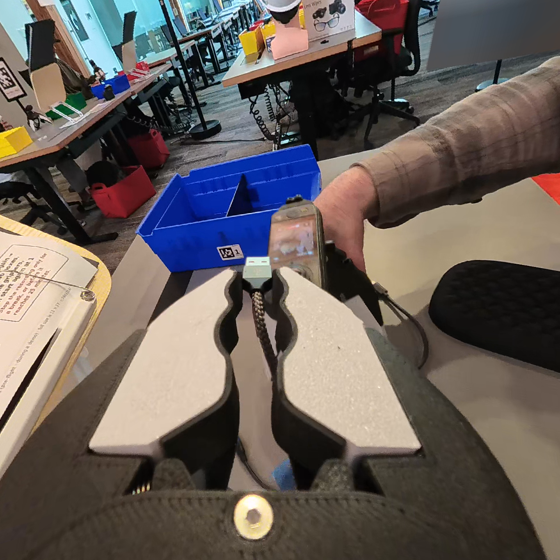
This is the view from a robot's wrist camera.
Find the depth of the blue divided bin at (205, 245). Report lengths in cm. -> It's about 51.5 cm away.
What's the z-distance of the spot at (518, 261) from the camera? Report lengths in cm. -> 42.9 cm from the camera.
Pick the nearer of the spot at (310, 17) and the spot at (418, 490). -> the spot at (418, 490)
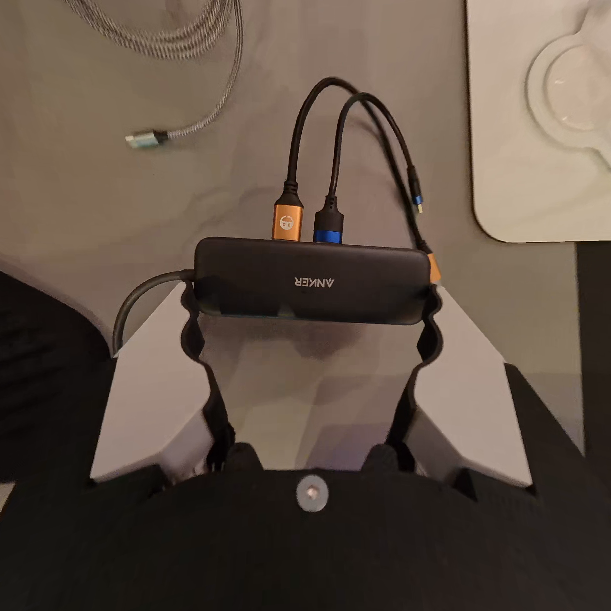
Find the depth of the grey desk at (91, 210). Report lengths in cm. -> It's about 20.4 cm away.
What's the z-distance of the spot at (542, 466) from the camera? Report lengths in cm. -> 5.7 cm from the camera.
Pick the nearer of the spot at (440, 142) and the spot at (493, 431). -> the spot at (493, 431)
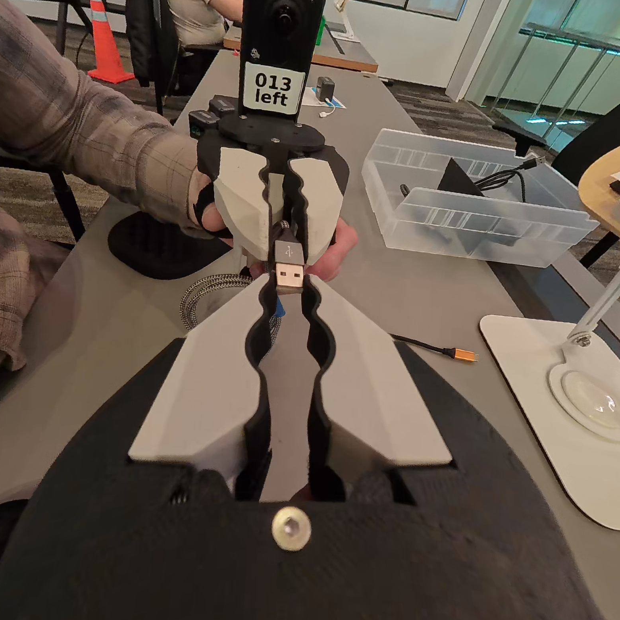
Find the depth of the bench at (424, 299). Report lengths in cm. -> It's about 42.6 cm away.
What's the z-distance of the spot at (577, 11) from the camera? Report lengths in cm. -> 401.0 cm from the camera.
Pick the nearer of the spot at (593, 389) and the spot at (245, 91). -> the spot at (245, 91)
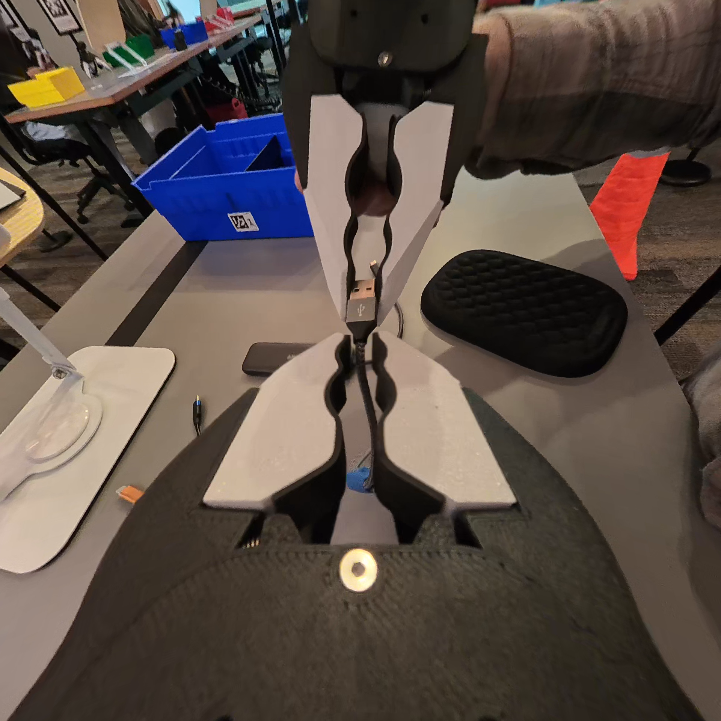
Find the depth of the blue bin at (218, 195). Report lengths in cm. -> It's about 42.4 cm away.
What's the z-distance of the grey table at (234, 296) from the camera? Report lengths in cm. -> 41.2 cm from the camera.
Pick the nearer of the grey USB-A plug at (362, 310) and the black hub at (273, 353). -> the grey USB-A plug
